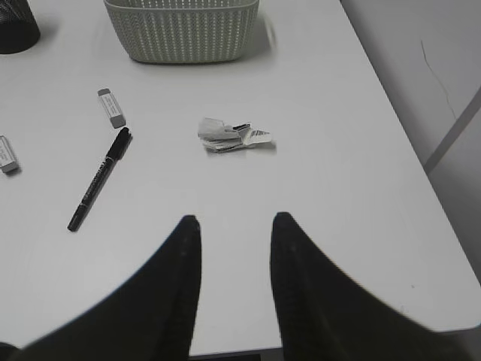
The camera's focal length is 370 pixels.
the basket located at (158, 30) gripper-relative location - Left: 92 millimeters, then up: 37 millimeters, then forward: 390 millimeters.
the grey-and-white eraser located at (107, 99) from gripper fingertips - 381 millimeters.
the paper located at (219, 137) left or right of hand - Left.
the paper located at (219, 137) offset from the fingertips along pointing direction - 293 millimeters.
